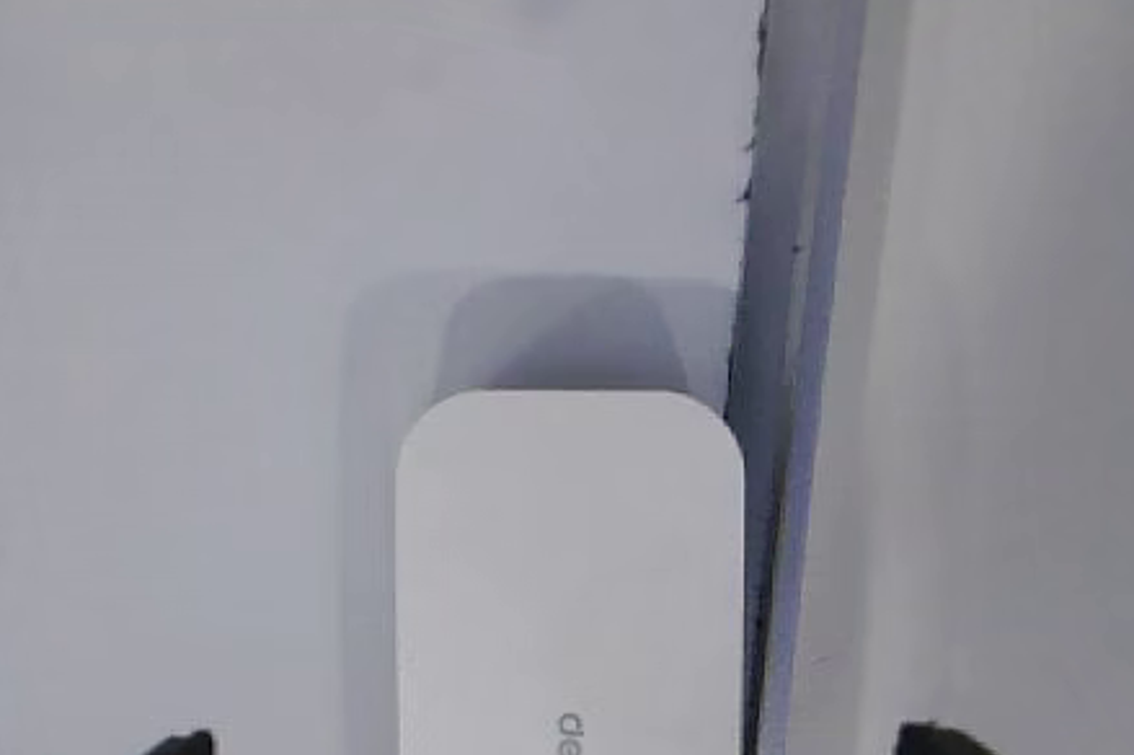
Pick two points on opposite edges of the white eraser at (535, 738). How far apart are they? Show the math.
True size ≈ 6.1 cm
Edge pixels: (401, 738), (740, 738)
Apparent size = 740 - 401 = 339 px
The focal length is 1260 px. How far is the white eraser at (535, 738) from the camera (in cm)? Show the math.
Distance from the camera = focal length · true size / apparent size = 1260 · 6.1 / 339 = 22.7 cm
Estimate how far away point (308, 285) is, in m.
0.25
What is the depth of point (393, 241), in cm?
24.9
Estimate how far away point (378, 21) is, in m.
0.24
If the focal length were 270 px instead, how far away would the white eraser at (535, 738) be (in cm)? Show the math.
Distance from the camera = focal length · true size / apparent size = 270 · 6.1 / 339 = 4.9 cm
